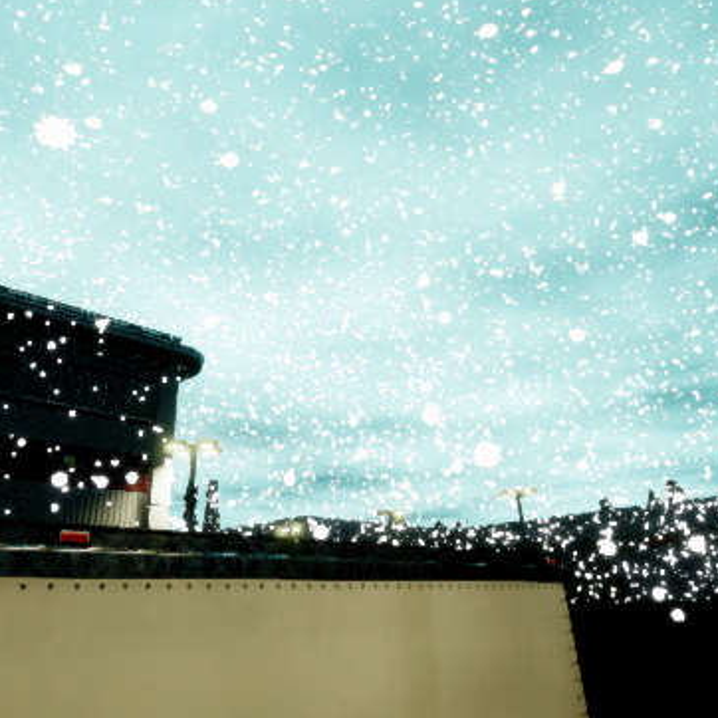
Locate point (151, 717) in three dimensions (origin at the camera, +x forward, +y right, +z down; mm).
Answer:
(3050, -961, 1585)

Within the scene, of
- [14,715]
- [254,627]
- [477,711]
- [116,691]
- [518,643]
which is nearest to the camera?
[14,715]

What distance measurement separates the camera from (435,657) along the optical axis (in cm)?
464

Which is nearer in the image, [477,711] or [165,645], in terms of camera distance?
[165,645]

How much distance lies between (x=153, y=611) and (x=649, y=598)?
213 ft

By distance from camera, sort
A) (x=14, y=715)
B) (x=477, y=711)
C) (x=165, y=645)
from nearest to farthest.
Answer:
(x=14, y=715), (x=165, y=645), (x=477, y=711)

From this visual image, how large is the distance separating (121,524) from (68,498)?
8.02 ft

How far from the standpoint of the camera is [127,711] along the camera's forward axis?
2.97m

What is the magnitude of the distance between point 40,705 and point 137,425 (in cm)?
2552

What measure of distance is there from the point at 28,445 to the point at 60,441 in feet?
3.95

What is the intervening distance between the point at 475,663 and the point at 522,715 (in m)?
0.65

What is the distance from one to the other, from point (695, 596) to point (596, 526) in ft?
30.2

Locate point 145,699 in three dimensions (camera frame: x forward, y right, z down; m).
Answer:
(3.05, -0.99, 1.51)

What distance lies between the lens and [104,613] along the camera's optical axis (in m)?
2.98

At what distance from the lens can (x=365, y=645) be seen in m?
4.18

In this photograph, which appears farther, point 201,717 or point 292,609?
point 292,609

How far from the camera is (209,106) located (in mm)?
6061

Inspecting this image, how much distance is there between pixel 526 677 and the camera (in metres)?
5.40

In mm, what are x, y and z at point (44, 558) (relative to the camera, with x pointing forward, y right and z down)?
(2820, -1393, 847)

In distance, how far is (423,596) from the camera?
4.72 meters

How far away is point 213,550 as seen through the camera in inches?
140

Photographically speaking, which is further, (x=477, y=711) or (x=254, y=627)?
(x=477, y=711)

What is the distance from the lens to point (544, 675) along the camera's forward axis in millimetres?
5604
